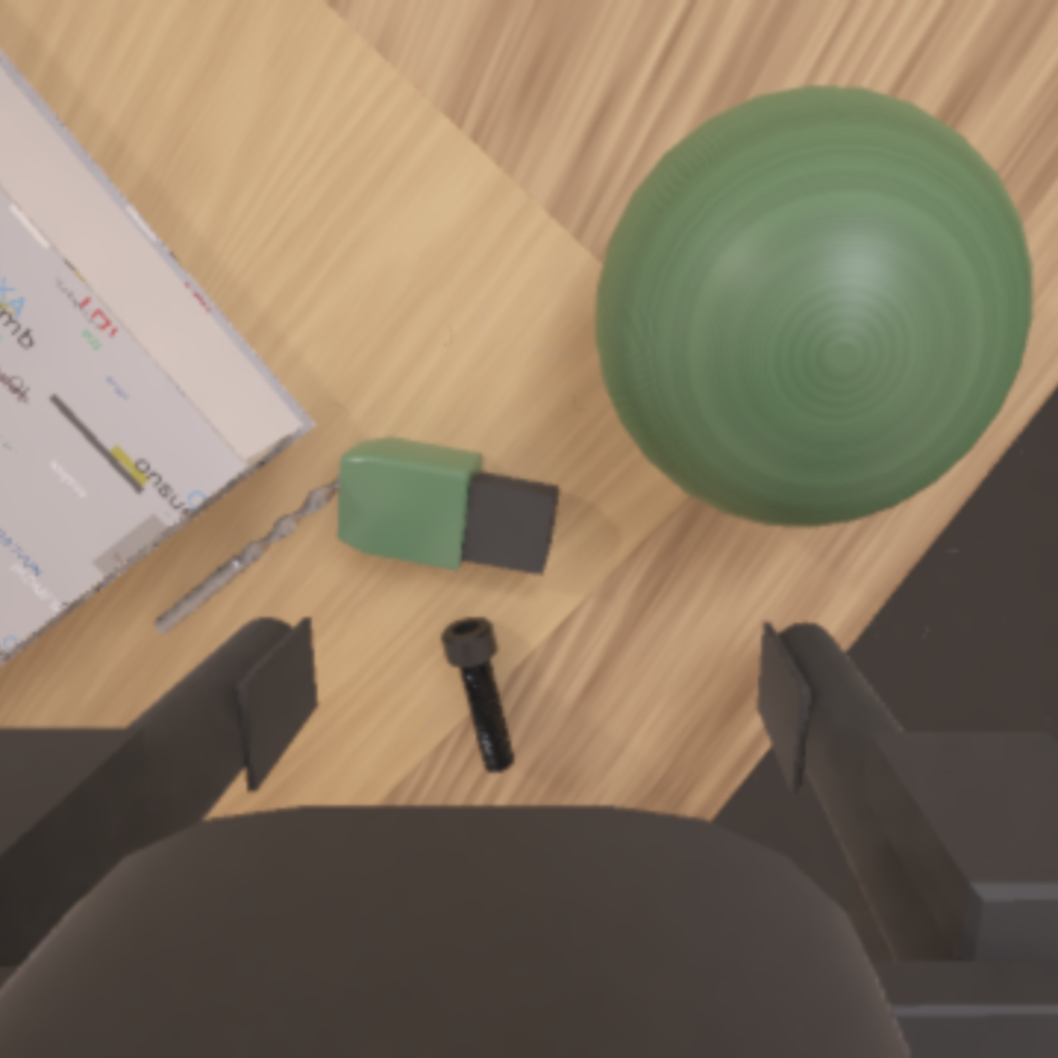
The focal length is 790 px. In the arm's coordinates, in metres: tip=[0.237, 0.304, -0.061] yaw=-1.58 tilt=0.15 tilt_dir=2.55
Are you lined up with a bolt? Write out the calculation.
Bolt: pixel (480, 686)
Going straight down, the gripper lands at: (560, 590)
Offset right in the picture ~ -0.018 m
Offset up in the picture ~ -0.021 m
Picture right, in the arm's axes = (cos(yaw), sin(yaw)) = (cos(-1.58), sin(-1.58)) = (-0.009, -1.000)
Picture up, in the arm's axes = (-sin(yaw), cos(yaw)) = (1.000, -0.009)
Move = offset right * picture right + offset up * picture up = -0.018 * (-0.009, -1.000) + (-0.021) * (1.000, -0.009) = (-0.021, 0.018) m
Goal = tip + move = (0.237, 0.304) + (-0.021, 0.018) = (0.216, 0.322) m
Distance to move = sqrt((-0.021)**2 + 0.018**2) = 0.028 m
Lined up (within 0.02 m)? 0.028 >= 0.02, so no
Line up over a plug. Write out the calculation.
Plug: pixel (442, 506)
Going straight down, the gripper lands at: (560, 590)
Offset right in the picture ~ -0.022 m
Offset up in the picture ~ 0.025 m
Picture right, in the arm's axes = (cos(yaw), sin(yaw)) = (cos(-1.58), sin(-1.58)) = (-0.009, -1.000)
Picture up, in the arm's axes = (-sin(yaw), cos(yaw)) = (1.000, -0.009)
Move = offset right * picture right + offset up * picture up = -0.022 * (-0.009, -1.000) + 0.025 * (1.000, -0.009) = (0.025, 0.022) m
Goal = tip + move = (0.237, 0.304) + (0.025, 0.022) = (0.262, 0.326) m
Distance to move = sqrt(0.025**2 + 0.022**2) = 0.033 m
Lined up to begin with (within 0.02 m)? 0.033 >= 0.02, so no
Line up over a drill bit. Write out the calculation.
Drill bit: pixel (242, 559)
Going straight down, the gripper lands at: (560, 590)
Offset right in the picture ~ -0.074 m
Offset up in the picture ~ 0.005 m
Picture right, in the arm's axes = (cos(yaw), sin(yaw)) = (cos(-1.58), sin(-1.58)) = (-0.009, -1.000)
Picture up, in the arm's axes = (-sin(yaw), cos(yaw)) = (1.000, -0.009)
Move = offset right * picture right + offset up * picture up = -0.074 * (-0.009, -1.000) + 0.005 * (1.000, -0.009) = (0.006, 0.074) m
Goal = tip + move = (0.237, 0.304) + (0.006, 0.074) = (0.243, 0.378) m
Distance to move = sqrt(0.006**2 + 0.074**2) = 0.074 m
Lined up to begin with (within 0.02 m)? 0.074 >= 0.02, so no
